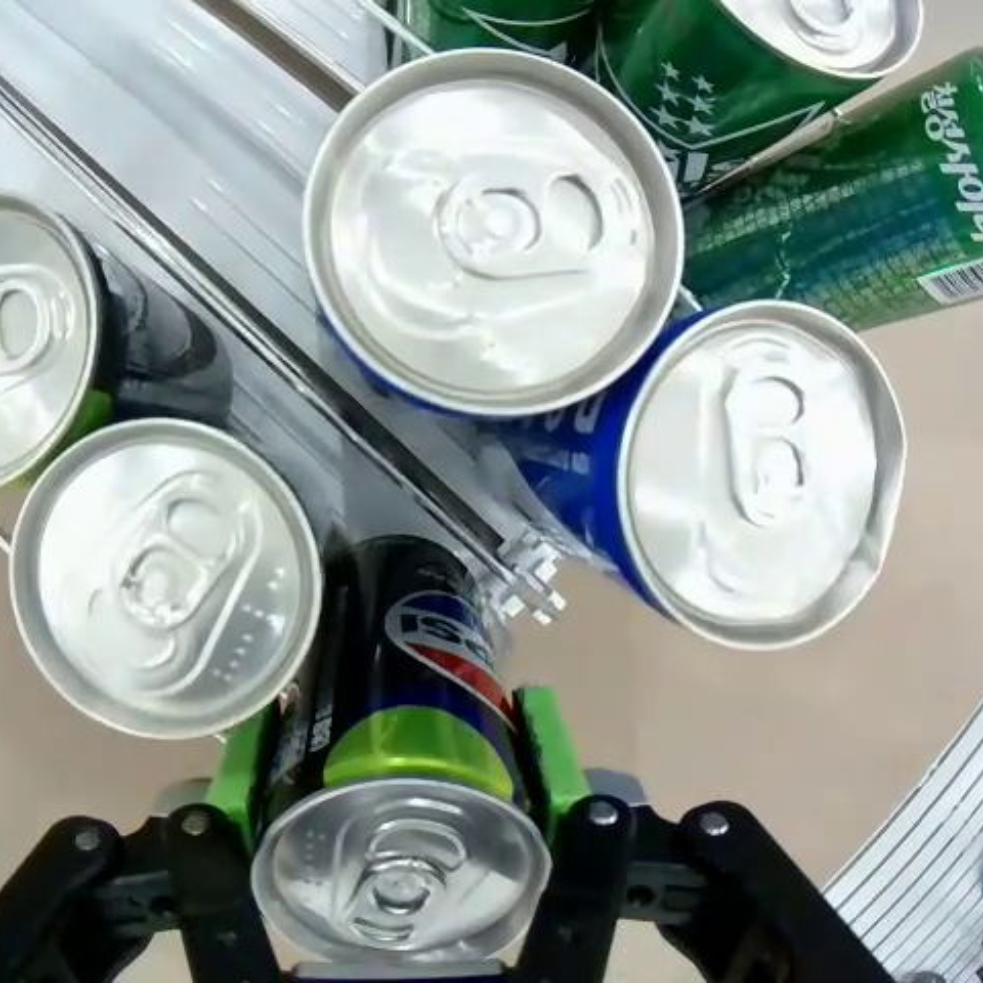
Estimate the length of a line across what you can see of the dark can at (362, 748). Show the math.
True span ≈ 4.1 cm
Edge pixels: (279, 748), (515, 748)
Apparent span = 515 − 279 = 236 px
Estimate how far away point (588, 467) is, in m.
0.107
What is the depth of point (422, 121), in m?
0.093
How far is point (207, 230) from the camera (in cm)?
22.2
